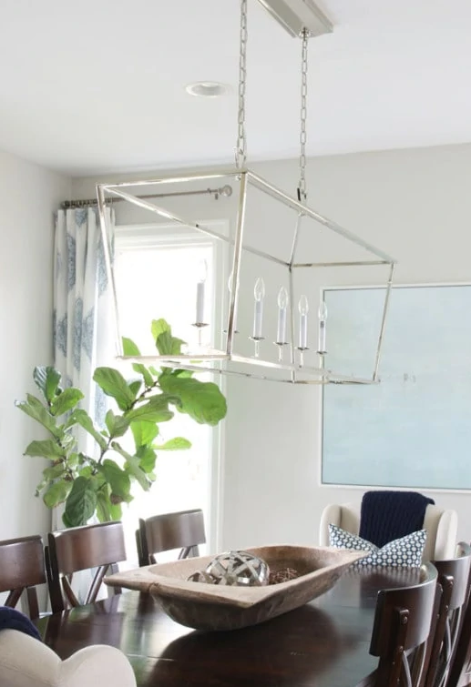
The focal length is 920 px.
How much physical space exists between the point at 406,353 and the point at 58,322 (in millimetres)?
2001

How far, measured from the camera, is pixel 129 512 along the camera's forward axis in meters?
5.31

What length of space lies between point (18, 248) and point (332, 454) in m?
2.04

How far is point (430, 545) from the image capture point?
3938 mm

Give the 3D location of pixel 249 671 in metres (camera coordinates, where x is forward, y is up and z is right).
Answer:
(2.04, -0.74, 0.03)

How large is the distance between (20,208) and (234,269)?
291cm

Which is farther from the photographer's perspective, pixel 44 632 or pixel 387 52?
pixel 387 52

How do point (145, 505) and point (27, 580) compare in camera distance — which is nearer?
point (27, 580)

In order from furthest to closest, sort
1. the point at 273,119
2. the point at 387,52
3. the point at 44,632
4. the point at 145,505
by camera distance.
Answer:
1. the point at 145,505
2. the point at 273,119
3. the point at 387,52
4. the point at 44,632

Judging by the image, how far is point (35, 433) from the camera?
517 centimetres

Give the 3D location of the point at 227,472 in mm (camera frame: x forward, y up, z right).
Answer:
(5030, -713, -45)

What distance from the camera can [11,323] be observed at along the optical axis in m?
5.00

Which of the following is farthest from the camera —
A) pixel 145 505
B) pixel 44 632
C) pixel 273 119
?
pixel 145 505

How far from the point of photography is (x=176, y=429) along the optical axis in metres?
5.28

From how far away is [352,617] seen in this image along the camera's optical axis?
8.68 ft

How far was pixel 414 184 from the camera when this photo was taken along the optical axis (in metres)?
4.75

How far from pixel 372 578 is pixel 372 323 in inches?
68.1

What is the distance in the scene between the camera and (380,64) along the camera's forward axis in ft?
11.9

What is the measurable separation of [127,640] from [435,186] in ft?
10.3

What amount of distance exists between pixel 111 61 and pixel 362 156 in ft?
5.45

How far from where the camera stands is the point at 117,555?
3.16 m

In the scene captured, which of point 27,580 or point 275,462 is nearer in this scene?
point 27,580

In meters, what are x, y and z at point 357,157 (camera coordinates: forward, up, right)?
(4.88, 0.98, 0.65)
